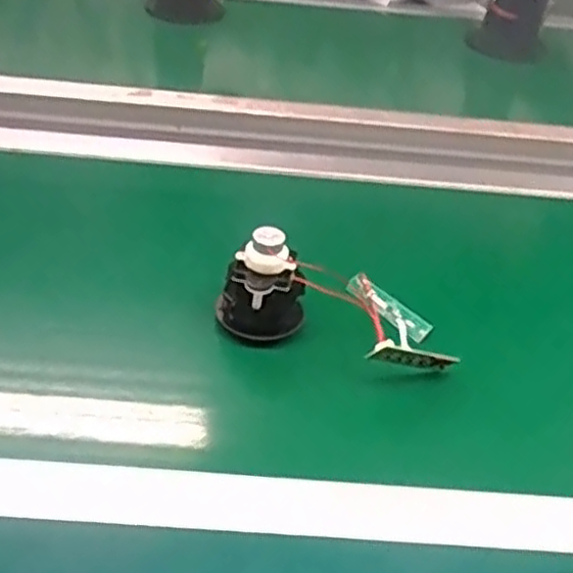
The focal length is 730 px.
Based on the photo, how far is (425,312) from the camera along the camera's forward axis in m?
0.799

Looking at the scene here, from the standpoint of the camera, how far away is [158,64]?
1.112 meters

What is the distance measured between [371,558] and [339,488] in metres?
0.051

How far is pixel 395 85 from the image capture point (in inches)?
54.24

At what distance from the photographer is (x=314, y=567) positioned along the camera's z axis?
41.7 cm

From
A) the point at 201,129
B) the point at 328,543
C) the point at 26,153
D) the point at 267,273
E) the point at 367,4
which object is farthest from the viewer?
the point at 367,4

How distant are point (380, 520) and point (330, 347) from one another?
142 millimetres

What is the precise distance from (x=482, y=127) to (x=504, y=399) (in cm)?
35.3

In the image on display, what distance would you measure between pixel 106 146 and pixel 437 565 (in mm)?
541

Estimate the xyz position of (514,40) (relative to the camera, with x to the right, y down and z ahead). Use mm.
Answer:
(335, -364, 1133)

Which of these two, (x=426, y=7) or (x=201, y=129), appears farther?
(x=426, y=7)

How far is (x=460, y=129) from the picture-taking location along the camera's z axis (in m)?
0.934

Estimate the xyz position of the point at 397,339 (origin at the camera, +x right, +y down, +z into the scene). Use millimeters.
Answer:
(80, 39, 538)

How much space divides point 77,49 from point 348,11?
452mm

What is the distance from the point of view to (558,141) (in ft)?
3.007

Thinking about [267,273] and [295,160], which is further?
[295,160]

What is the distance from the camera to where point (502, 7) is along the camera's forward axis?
111.0 cm

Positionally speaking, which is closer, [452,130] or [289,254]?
[289,254]

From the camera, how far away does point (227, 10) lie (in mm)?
1080

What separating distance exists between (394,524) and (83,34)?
0.988 metres

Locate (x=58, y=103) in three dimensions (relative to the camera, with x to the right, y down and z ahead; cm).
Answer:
(-26.9, -21.5, 84.8)

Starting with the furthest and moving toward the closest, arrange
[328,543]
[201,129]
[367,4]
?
[367,4], [201,129], [328,543]

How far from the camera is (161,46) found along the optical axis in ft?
3.552
